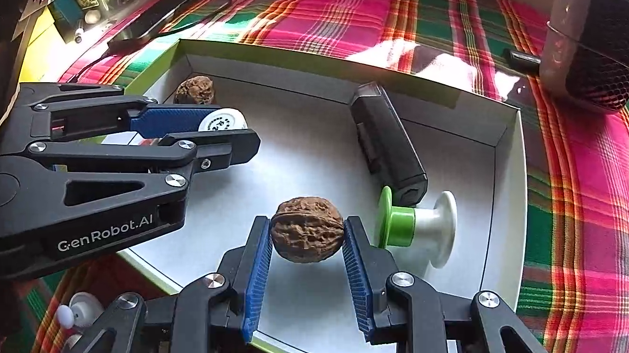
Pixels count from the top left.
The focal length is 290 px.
What distance is the walnut @ column 307, row 224 from the camera at? (in centimeters) -> 10.8 centimeters
Grasp planning: width of the walnut @ column 307, row 224? (in centimeters) -> 2.9 centimeters
